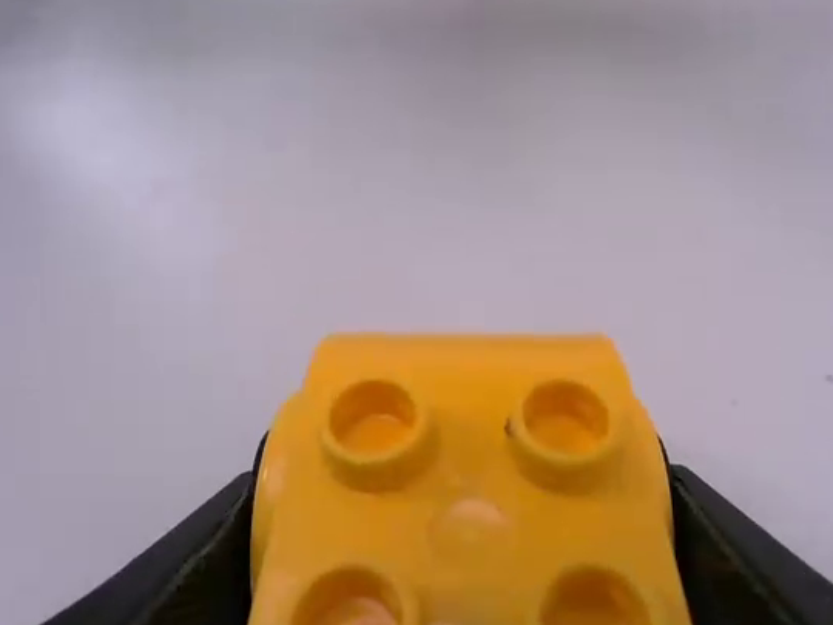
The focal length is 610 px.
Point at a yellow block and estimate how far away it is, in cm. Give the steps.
Location: (465, 488)
Endpoints: (256, 490), (667, 490)
Size in the image = 667 - 256 = 411 px
Real size ≈ 5.2 cm
Depth = focal length * real size / size in the image = 610 * 5.2 / 411 = 7.7 cm
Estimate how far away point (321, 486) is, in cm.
7.3
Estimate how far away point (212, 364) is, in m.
0.139
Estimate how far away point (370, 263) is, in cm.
16.2
